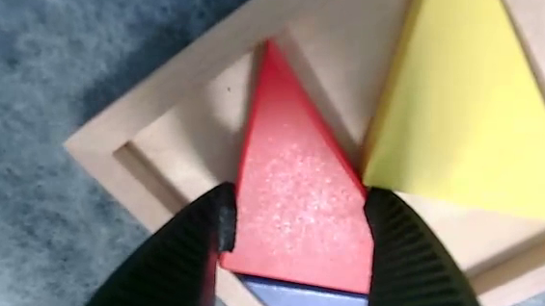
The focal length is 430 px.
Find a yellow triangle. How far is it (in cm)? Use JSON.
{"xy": [467, 107], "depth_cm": 11.1}
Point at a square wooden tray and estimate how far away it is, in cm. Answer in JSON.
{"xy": [111, 143], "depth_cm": 11.6}
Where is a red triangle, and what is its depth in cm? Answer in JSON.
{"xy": [293, 175], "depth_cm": 11.5}
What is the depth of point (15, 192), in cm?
13.3
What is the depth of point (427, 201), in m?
0.131
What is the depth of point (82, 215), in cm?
13.6
